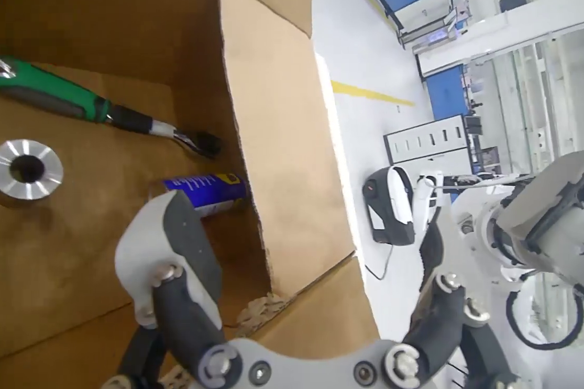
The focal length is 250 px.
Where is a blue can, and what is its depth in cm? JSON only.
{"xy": [210, 194], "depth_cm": 25.8}
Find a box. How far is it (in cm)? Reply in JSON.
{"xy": [187, 23], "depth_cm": 19.5}
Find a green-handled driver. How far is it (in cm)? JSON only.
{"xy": [80, 102], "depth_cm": 19.3}
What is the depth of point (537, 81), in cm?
503.1
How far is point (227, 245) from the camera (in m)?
0.310
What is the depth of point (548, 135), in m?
5.070
